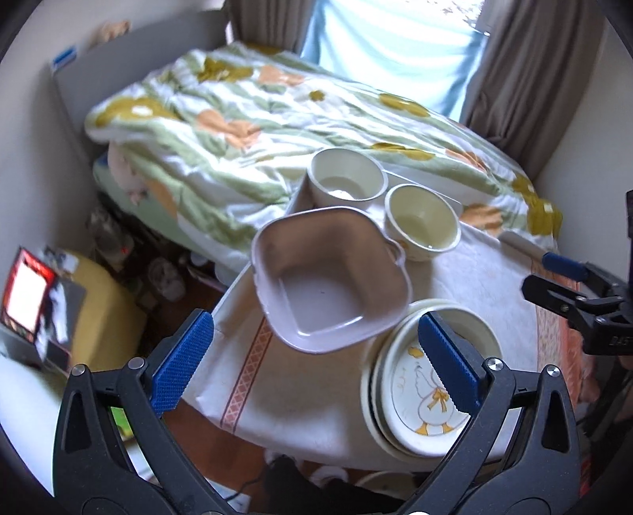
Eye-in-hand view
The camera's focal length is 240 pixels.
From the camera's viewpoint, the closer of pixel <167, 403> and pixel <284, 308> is pixel <167, 403>.
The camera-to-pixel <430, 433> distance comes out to 17 centimeters.
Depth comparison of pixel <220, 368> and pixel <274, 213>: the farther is pixel <274, 213>.
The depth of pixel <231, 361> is 22 centimeters.
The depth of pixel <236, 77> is 84 centimeters.
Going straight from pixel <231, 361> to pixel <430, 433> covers 22 centimeters.
